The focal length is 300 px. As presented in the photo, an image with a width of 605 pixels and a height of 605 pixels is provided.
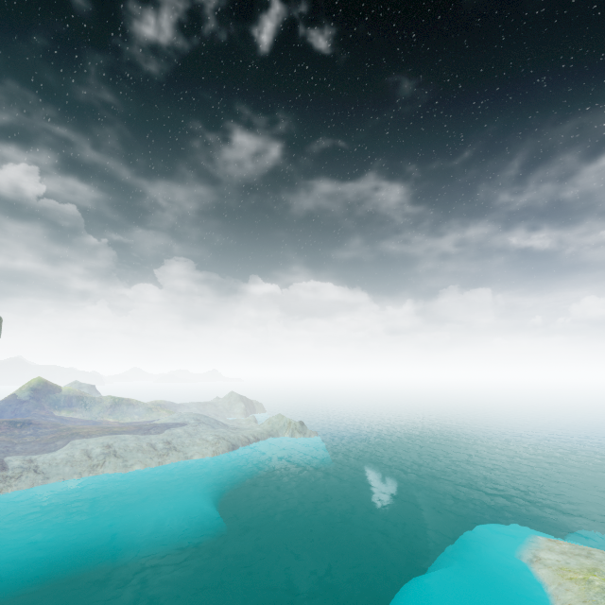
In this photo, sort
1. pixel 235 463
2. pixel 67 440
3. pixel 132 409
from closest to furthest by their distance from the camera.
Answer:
1. pixel 67 440
2. pixel 235 463
3. pixel 132 409

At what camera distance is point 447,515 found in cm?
4806

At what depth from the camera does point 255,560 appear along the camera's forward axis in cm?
3456

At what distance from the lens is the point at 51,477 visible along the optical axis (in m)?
33.7

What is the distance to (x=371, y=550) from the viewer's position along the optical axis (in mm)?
37625

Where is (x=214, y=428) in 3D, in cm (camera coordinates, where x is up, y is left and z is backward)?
(-2229, 1561, -5344)

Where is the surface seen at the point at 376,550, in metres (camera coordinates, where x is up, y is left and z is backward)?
(-30.89, -9.24, -37.66)

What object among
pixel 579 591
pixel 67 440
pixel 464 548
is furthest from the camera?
pixel 67 440

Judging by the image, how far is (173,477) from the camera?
125 ft

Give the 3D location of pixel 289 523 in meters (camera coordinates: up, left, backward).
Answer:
(-32.20, 1.86, -44.12)

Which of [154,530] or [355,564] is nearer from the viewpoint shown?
[154,530]

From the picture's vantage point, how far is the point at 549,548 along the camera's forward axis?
826 inches

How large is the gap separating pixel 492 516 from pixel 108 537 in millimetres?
53079

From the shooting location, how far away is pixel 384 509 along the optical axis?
1806 inches

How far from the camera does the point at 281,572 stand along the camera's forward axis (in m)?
33.3

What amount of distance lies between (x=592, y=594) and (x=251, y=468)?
42349 millimetres

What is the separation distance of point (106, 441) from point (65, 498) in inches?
353

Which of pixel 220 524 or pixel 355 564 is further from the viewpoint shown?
pixel 355 564

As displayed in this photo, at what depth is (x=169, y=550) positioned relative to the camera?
28094mm

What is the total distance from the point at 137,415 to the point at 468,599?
64489 millimetres

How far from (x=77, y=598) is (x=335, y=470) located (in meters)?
38.8

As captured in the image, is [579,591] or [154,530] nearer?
[579,591]

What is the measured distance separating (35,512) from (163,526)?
12274 mm
